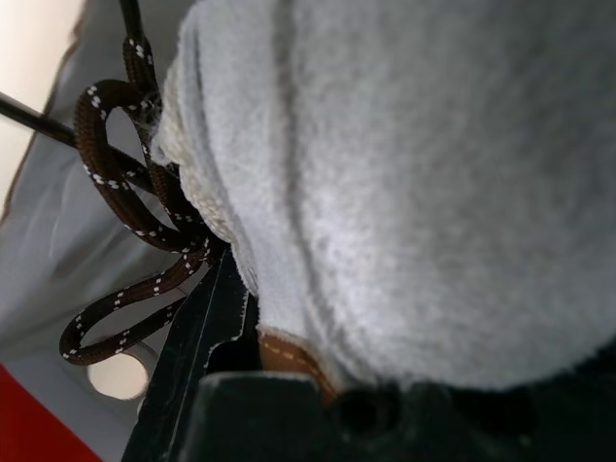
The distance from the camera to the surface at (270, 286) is 6.3 centimetres.
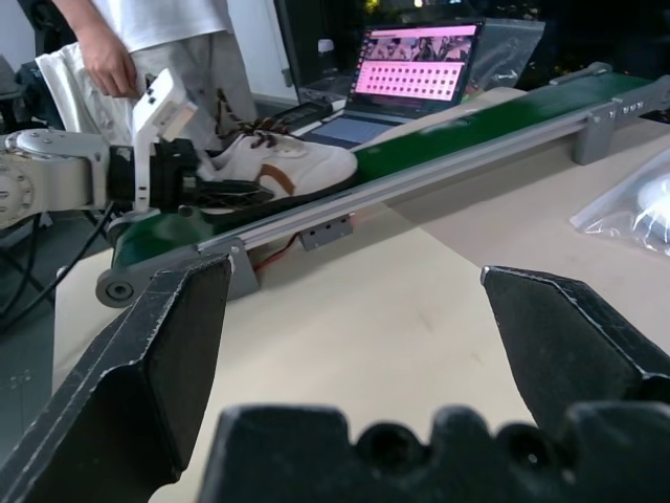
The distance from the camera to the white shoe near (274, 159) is 37.9 centimetres.
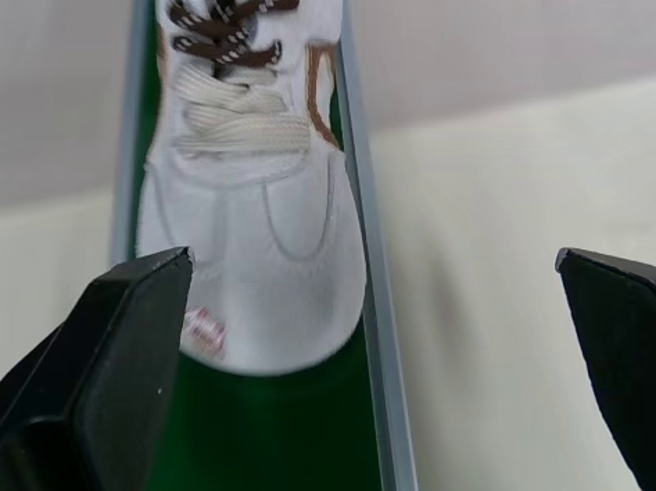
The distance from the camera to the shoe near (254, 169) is 15.0 centimetres.
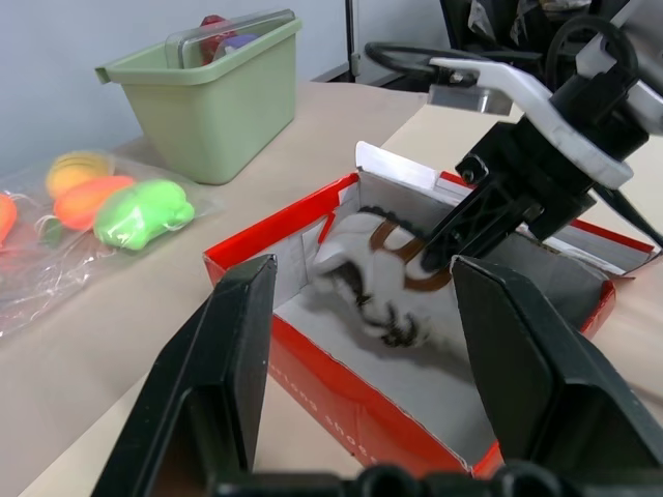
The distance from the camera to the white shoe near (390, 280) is 25.0 centimetres.
